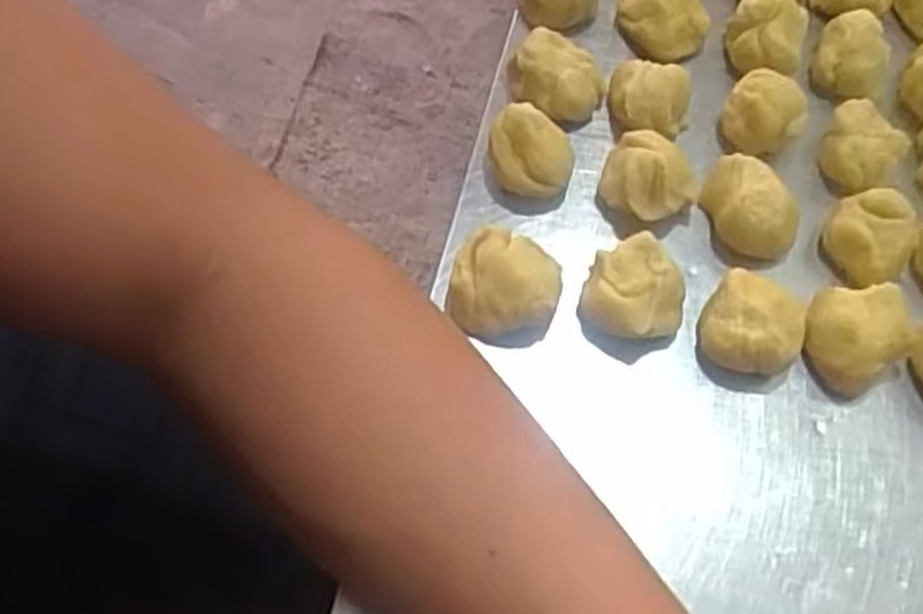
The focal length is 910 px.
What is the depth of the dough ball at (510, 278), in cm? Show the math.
Edge pixels: (501, 227), (502, 344)
Physical size ~ 4.7 cm
Size in pixels = sqrt((502 - 501)**2 + (344 - 227)**2) = 117 px
Distance = focal length * physical size / size in pixels = 910 * 4.7 / 117 = 36.6 cm
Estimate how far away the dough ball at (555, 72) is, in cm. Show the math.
Edge pixels: (512, 55), (601, 105)
Physical size ~ 4.7 cm
Size in pixels = sqrt((601 - 512)**2 + (105 - 55)**2) = 102 px
Distance = focal length * physical size / size in pixels = 910 * 4.7 / 102 = 41.9 cm
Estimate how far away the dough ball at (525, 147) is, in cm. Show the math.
Edge pixels: (529, 104), (529, 201)
Physical size ~ 4.2 cm
Size in pixels = 201 - 104 = 97 px
Distance = focal length * physical size / size in pixels = 910 * 4.2 / 97 = 39.4 cm
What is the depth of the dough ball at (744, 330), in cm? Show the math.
Edge pixels: (750, 270), (750, 378)
Physical size ~ 4.3 cm
Size in pixels = 378 - 270 = 108 px
Distance = focal length * physical size / size in pixels = 910 * 4.3 / 108 = 36.2 cm
